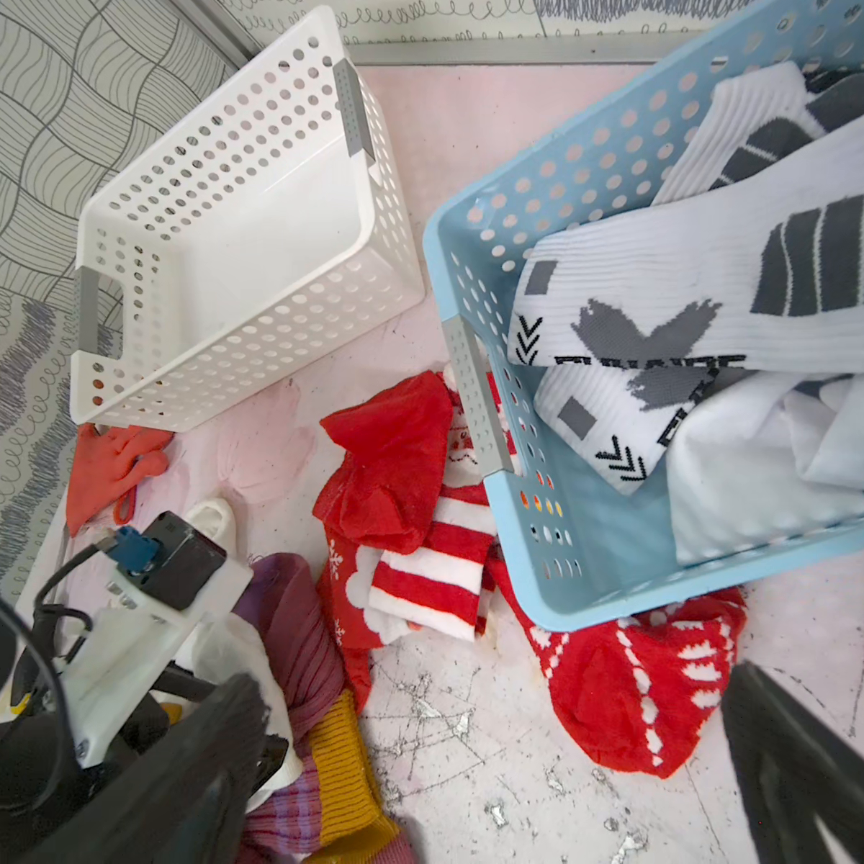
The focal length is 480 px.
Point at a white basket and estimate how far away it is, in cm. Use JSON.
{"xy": [250, 232], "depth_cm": 45.9}
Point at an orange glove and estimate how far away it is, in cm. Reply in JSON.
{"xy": [121, 457], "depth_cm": 44.3}
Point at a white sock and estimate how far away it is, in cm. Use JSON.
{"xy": [836, 217], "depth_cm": 18.4}
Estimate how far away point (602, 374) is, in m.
0.255
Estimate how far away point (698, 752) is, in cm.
23.3
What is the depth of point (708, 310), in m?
0.217
